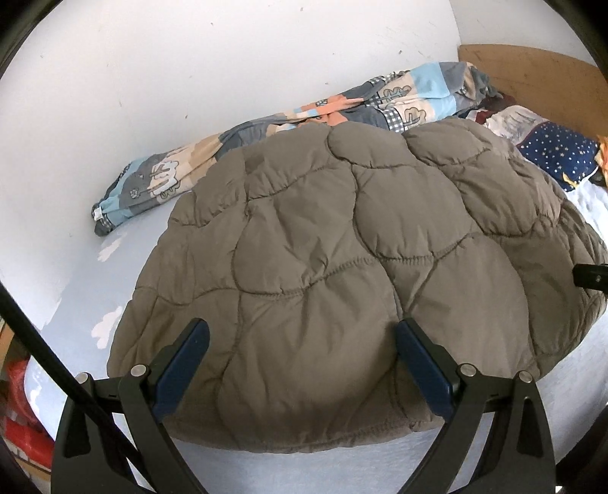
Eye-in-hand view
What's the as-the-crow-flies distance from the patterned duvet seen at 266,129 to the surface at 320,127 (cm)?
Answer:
50.6
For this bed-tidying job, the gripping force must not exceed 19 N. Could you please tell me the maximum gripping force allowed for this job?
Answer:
19 N
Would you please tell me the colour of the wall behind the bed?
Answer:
White
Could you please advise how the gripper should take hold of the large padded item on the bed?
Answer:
Gently pinch a loose edge
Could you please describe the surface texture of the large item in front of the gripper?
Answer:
Puffy, with curved quilted stitching
